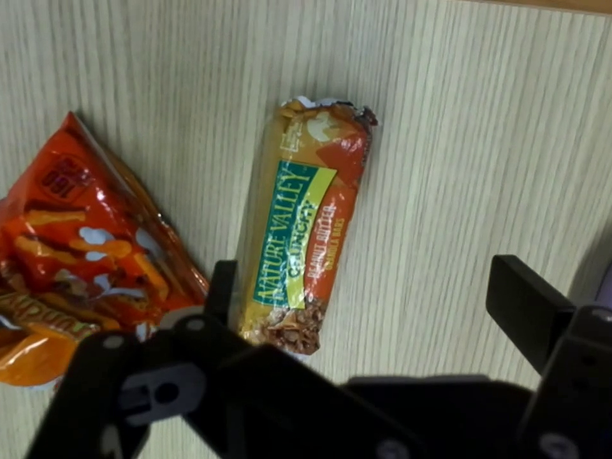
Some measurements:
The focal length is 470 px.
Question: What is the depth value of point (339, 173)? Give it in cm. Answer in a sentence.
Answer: It's about 20.0 cm away.

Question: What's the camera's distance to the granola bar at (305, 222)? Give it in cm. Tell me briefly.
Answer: Maybe 20.5 cm.

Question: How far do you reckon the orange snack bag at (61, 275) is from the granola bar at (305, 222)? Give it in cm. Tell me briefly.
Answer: roughly 9.9 cm

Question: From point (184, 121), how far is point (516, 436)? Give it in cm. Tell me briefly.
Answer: Estimated: 17.4 cm.

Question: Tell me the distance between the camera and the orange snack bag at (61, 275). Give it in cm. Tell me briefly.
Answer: 16.7 cm.

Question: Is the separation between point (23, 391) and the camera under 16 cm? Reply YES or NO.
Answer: NO

